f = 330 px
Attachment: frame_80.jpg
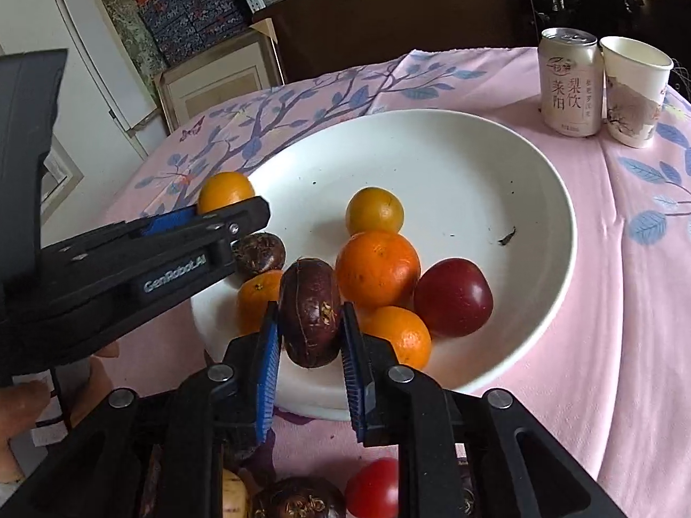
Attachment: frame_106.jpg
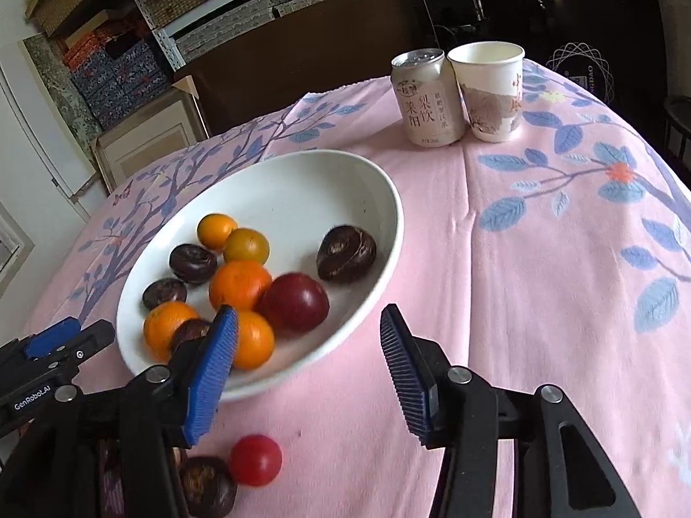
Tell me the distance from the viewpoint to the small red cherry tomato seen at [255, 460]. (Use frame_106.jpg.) 134 mm
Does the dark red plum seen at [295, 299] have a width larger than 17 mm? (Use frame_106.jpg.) yes
